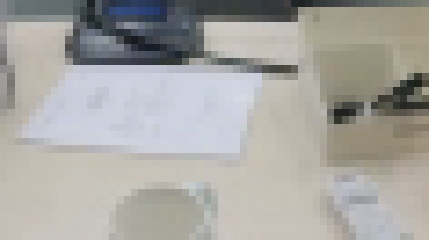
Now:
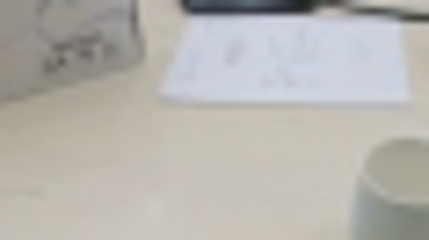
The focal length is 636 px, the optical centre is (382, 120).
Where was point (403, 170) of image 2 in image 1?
[163, 217]
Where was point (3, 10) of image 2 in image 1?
out of view
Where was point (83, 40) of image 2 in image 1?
out of view
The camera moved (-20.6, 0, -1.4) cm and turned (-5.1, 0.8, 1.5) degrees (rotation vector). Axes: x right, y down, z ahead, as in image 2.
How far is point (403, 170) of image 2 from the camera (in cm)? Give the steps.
In image 1: (163, 217)
Lens distortion: too large to triangulate
Depth by eye: about 52.4 cm
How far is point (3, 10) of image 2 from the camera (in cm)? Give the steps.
In image 1: out of view, so can't triangulate
Depth by eye: about 61.8 cm
